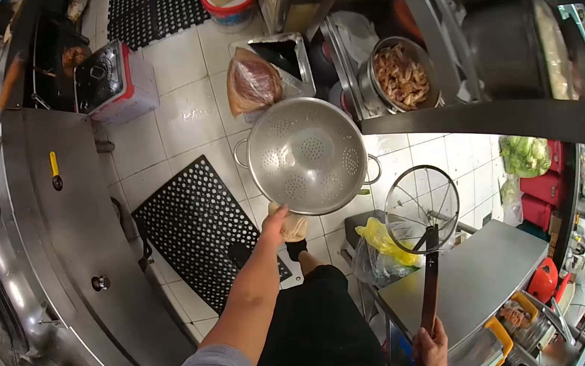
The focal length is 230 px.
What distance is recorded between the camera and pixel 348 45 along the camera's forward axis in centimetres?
49.0

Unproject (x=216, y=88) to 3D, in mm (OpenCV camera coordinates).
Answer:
(-331, -419, 905)

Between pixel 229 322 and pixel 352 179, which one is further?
pixel 352 179

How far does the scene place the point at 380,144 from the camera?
3.751 ft

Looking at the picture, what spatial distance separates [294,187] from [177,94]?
2.240 ft

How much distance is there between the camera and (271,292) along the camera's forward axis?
392mm

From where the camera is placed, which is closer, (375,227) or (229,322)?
(229,322)

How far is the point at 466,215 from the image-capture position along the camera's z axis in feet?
4.16

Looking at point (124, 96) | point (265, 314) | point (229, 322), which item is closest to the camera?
point (229, 322)

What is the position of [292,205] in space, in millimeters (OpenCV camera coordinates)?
(0, 66, 681)

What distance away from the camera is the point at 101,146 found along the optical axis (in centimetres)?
78.9

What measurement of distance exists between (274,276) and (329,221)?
2.263ft

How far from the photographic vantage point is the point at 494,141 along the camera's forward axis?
1165mm

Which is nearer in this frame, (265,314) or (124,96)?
(265,314)

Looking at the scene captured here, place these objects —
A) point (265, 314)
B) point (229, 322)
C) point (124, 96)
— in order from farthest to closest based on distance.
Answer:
point (124, 96), point (265, 314), point (229, 322)

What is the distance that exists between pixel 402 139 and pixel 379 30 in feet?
2.51

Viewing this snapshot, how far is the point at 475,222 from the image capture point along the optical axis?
1.27m

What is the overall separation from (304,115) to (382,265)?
0.57 metres

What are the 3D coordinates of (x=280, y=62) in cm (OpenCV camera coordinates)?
(-3.7, -39.2, 67.0)

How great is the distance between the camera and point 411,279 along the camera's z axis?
0.72m

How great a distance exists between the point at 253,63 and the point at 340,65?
22.6 cm

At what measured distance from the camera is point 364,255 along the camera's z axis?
81.5 centimetres

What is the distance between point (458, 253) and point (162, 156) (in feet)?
4.35
